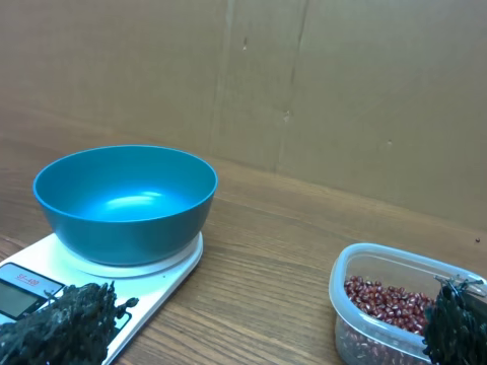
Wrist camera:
Measure the sideways offset of the white scale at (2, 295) from the jaws.
=> Left: 234 mm
Is the blue bowl at (124, 196) less than 800 mm away from the gripper tips or not? Answer yes or no.
=> Yes
Along the gripper's pointing direction, would the white scale lie beyond a 69 mm advance? Answer yes or no.
=> Yes
